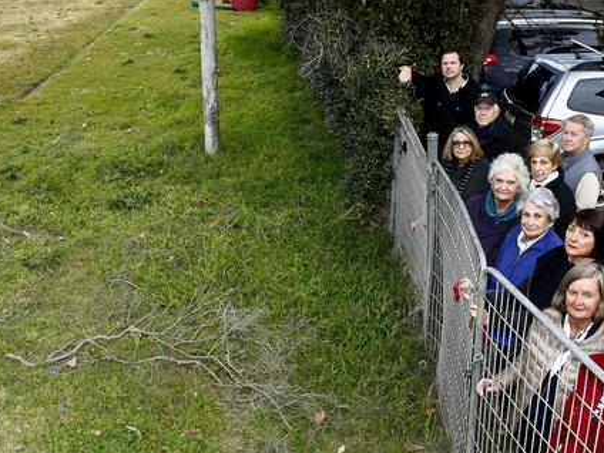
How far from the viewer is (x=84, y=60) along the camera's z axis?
16137 mm

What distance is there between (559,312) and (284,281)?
2.92 m

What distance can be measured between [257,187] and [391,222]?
199cm

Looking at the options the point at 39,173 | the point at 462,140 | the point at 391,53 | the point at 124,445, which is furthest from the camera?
the point at 39,173

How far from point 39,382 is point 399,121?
11.8 ft

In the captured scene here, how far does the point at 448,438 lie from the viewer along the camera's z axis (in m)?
4.80

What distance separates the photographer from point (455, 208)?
174 inches

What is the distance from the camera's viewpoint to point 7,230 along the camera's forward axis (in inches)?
306

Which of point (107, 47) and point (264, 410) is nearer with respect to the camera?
point (264, 410)

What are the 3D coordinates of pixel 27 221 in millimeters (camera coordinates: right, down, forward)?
(-2919, -53, 7972)

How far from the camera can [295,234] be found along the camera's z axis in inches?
293

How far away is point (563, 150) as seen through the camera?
5993 mm

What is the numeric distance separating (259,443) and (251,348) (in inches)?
40.5

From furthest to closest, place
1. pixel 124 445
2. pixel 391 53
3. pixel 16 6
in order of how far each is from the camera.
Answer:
pixel 16 6, pixel 391 53, pixel 124 445

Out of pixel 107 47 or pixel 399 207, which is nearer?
pixel 399 207

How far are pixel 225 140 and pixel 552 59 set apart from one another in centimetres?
415

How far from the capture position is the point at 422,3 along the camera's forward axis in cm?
755

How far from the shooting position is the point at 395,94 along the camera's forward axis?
6743 millimetres

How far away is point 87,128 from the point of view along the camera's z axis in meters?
11.2

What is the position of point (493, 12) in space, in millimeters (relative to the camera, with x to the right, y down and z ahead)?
(1962, -2204, 8039)

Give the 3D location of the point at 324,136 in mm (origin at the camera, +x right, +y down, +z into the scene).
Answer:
(296, -1233, 10490)

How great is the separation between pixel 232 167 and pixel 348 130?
1.88 meters

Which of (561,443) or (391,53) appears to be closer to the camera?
(561,443)
